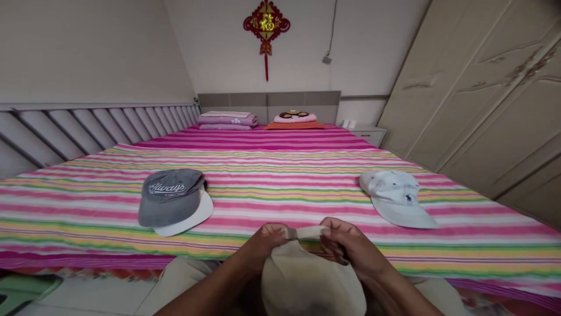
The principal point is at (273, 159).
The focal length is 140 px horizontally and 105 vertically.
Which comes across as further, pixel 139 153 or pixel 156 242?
pixel 139 153

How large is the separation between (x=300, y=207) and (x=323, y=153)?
573mm

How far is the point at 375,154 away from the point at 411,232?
0.668m

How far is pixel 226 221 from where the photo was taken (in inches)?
16.87

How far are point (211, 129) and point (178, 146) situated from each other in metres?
0.782

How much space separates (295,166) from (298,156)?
170 millimetres

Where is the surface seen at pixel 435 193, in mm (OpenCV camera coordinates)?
(611, 172, 520)

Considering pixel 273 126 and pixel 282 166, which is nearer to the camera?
pixel 282 166

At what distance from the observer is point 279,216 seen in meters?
0.436

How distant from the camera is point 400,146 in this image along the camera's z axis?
1.789 m

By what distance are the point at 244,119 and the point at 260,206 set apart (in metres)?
1.484

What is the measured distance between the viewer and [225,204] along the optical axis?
493mm

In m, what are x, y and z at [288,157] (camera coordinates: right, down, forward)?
(0.087, -0.014, 0.858)

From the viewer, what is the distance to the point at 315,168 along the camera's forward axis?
720mm

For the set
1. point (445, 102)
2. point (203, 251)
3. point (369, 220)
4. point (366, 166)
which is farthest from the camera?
point (445, 102)

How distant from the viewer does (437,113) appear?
1.325 m

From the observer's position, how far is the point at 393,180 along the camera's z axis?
0.458 meters

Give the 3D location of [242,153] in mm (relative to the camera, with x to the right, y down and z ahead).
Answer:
(-216, -53, 926)

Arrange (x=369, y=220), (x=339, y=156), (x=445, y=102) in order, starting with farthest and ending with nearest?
(x=445, y=102) > (x=339, y=156) > (x=369, y=220)

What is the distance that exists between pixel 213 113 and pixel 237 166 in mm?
1291

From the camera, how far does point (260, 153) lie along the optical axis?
0.933 metres

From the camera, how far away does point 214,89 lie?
195.9 cm

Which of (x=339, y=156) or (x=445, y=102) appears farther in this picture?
(x=445, y=102)
